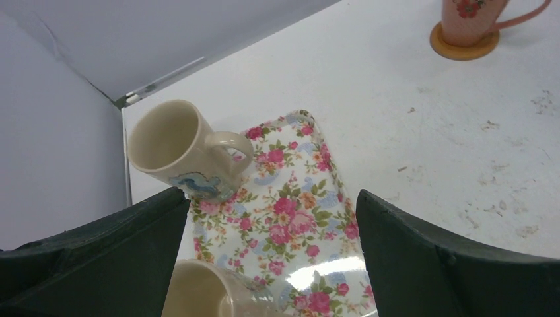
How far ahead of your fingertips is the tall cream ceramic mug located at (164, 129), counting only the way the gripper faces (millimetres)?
About 170 mm.

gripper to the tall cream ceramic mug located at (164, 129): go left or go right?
Left.

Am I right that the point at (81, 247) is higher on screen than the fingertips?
No.

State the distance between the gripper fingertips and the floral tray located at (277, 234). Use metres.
About 0.236 m.

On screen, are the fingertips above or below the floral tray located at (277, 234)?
Above.

